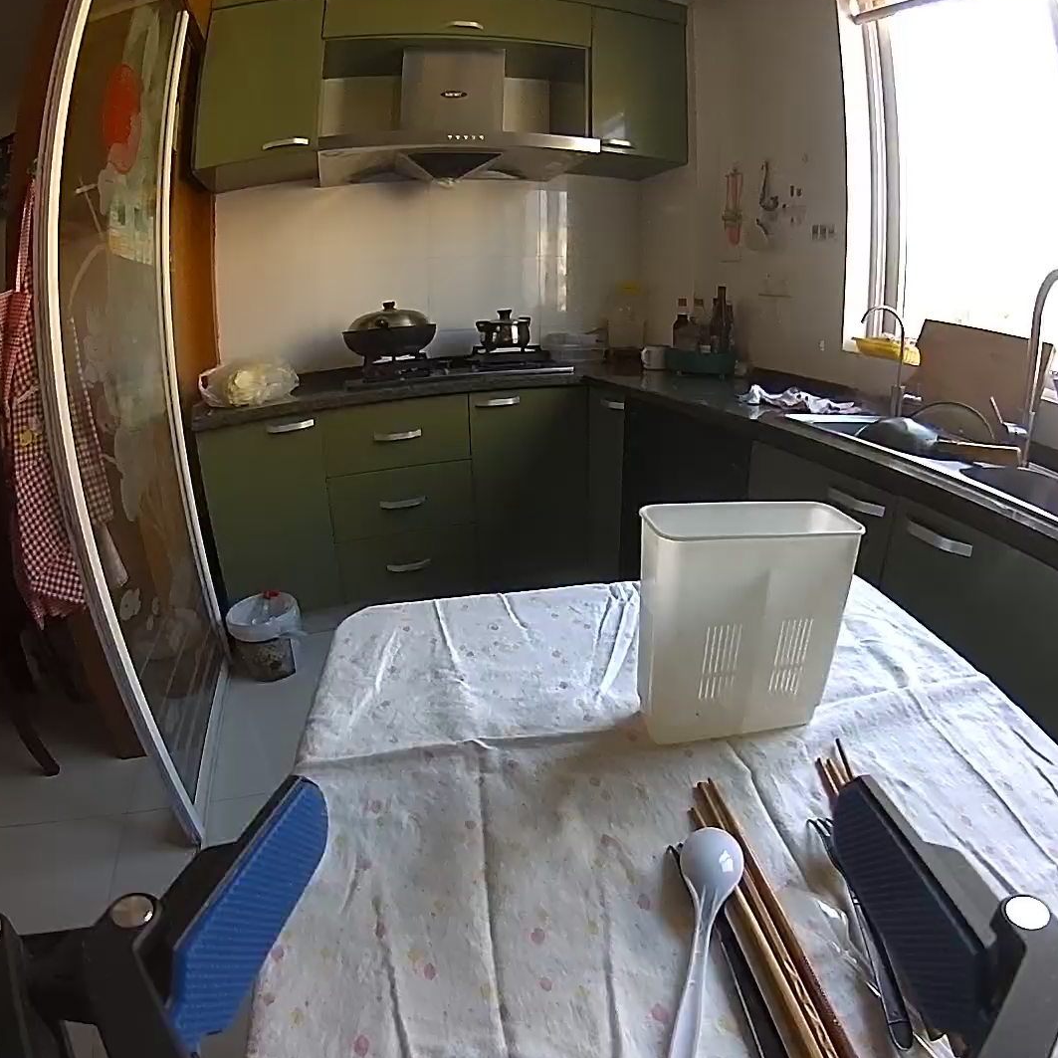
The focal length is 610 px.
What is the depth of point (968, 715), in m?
0.439
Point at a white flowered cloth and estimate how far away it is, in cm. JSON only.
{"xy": [464, 1005], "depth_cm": 24.6}
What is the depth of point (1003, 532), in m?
0.683
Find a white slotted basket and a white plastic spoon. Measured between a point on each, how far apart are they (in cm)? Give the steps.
White slotted basket: at (745, 583), depth ~ 36.7 cm
White plastic spoon: at (713, 862), depth ~ 30.7 cm
Gap in the image plane ~ 15.6 cm
Depth gap = 36.7 - 30.7 = 6.0 cm
Straight-line distance = sqrt(gap in the image plane**2 + depth gap**2) = sqrt(15.6**2 + 6.0**2) = 16.7 cm
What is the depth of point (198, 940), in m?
0.064
